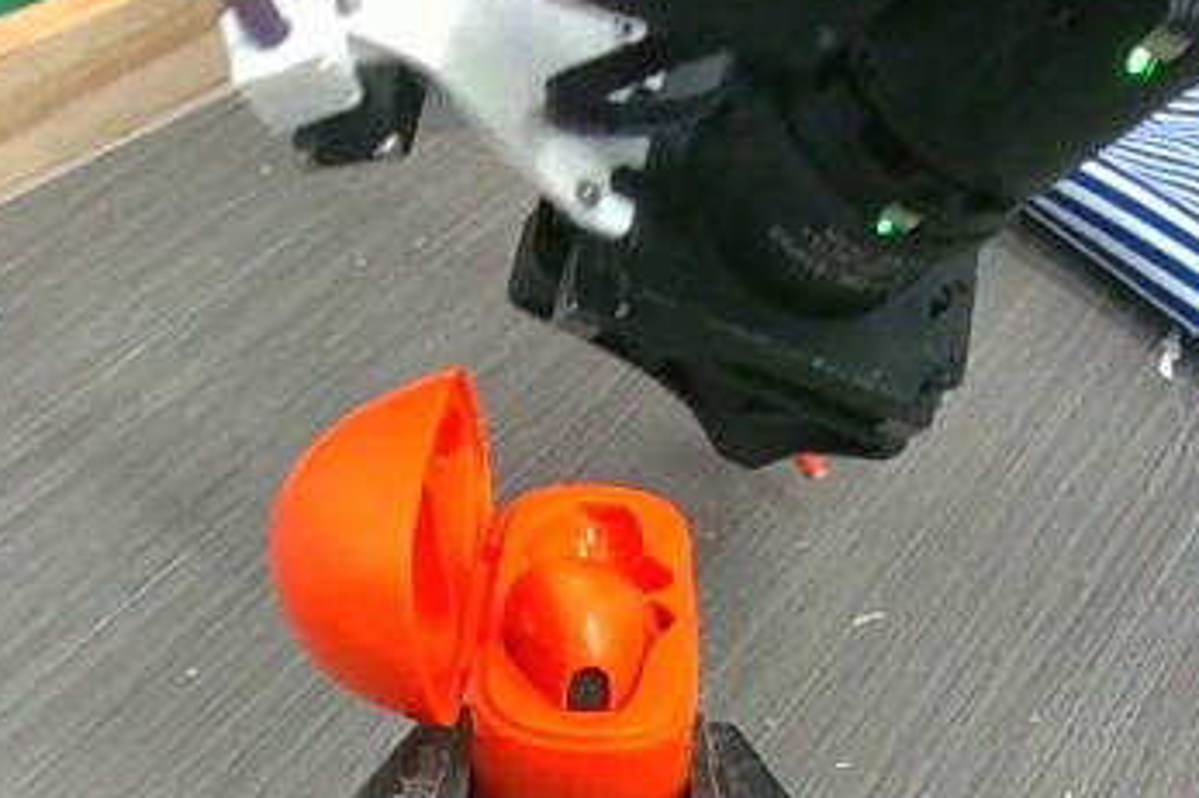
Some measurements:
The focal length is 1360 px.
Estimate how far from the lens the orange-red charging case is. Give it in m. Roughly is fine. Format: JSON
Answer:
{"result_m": 0.12}
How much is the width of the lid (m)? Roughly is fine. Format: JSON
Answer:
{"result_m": 0.02}
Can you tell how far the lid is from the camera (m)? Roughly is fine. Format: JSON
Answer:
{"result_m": 0.11}
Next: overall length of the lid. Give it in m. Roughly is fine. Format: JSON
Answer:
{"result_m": 0.03}
